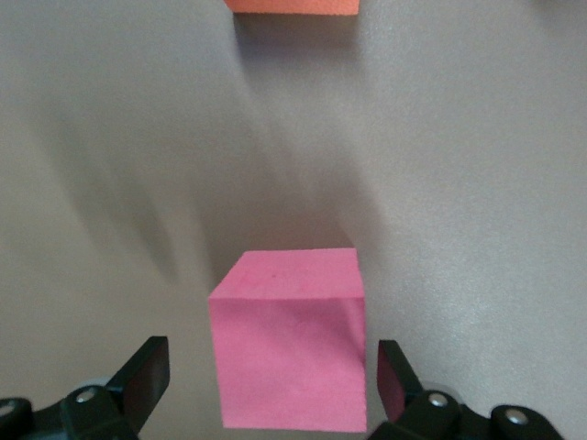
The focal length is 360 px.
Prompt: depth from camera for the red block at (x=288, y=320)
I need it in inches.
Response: 5.2 inches.

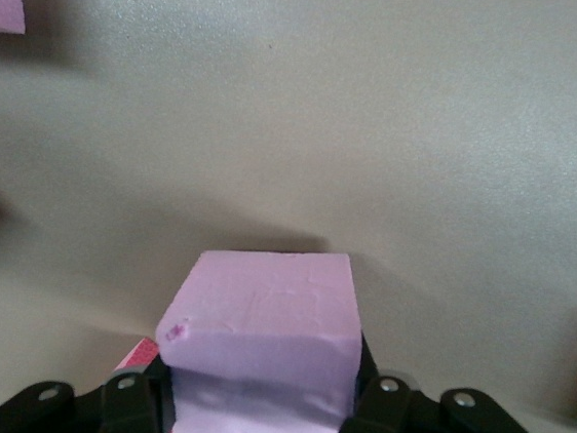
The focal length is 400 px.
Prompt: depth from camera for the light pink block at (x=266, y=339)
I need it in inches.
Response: 4.6 inches.

